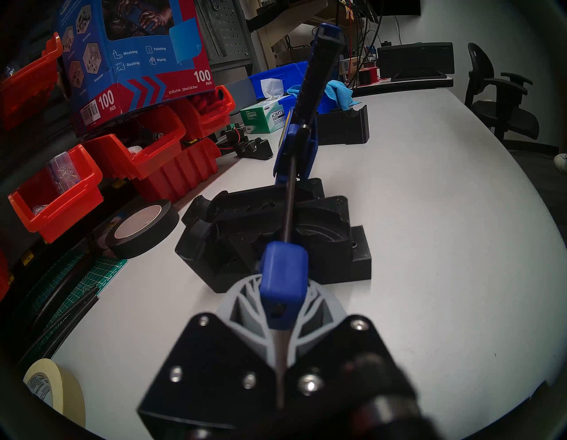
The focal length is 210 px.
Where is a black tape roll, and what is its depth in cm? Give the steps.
Position in the image: (144, 228)
Edges: (112, 251), (174, 208)
Span in the image = sqrt((174 - 112)^2 + (251 - 208)^2) = 75 px
Physical span ≈ 10.2 cm
Depth = focal length * physical span / span in the image = 210 * 10.2 / 75 = 28.6 cm
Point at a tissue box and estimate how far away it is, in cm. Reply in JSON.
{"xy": [264, 116], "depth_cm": 57.6}
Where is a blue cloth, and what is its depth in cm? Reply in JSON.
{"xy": [335, 89], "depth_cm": 56.3}
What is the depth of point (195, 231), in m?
0.15
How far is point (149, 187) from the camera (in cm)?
34.5
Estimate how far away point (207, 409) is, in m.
0.04
